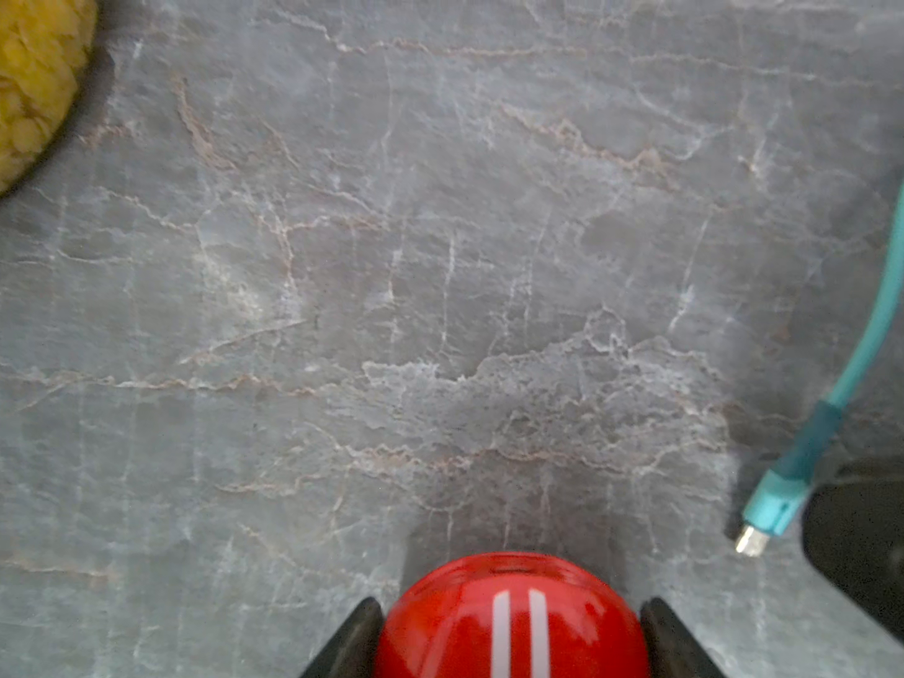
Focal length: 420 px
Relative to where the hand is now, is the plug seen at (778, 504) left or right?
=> Right
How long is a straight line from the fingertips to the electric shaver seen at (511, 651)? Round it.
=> 1 in
